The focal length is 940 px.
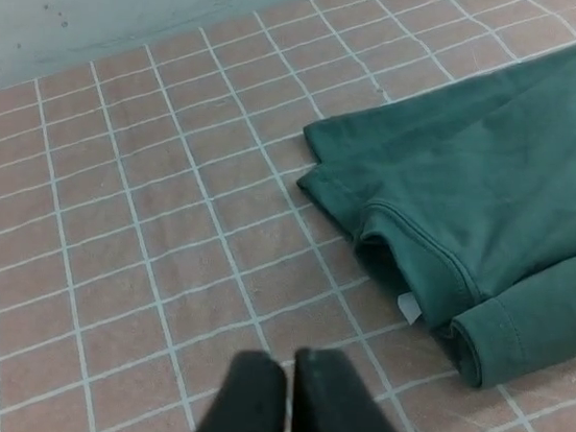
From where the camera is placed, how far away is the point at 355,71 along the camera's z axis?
70.2 cm

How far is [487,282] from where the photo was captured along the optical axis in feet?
1.483

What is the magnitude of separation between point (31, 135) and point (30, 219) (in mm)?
110

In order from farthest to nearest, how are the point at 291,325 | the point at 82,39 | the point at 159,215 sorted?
the point at 82,39, the point at 159,215, the point at 291,325

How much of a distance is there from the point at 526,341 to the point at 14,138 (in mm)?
448

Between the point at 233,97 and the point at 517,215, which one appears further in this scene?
the point at 233,97

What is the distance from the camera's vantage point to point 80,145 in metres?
0.696

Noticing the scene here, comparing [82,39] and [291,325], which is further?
[82,39]

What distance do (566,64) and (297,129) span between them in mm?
182

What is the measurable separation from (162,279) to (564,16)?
367 mm

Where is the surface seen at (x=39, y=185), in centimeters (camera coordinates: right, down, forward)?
(-17.6, -2.2, 66.4)

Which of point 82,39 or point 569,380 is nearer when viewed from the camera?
point 569,380

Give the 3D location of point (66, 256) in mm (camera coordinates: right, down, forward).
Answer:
(-140, 25, 595)

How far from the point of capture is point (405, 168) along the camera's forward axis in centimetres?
54.0

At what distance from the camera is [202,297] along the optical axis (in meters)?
0.541

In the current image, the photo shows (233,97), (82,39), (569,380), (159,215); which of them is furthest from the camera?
(82,39)

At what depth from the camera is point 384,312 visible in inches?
19.84

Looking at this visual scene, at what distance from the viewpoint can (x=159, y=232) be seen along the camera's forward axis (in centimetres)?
59.5

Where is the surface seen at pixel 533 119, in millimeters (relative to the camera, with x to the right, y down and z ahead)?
(145, -57, 557)

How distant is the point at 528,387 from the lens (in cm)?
44.9

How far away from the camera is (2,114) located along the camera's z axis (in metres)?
0.755

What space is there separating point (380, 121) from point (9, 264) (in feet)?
0.853

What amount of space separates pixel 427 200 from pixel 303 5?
0.343 meters
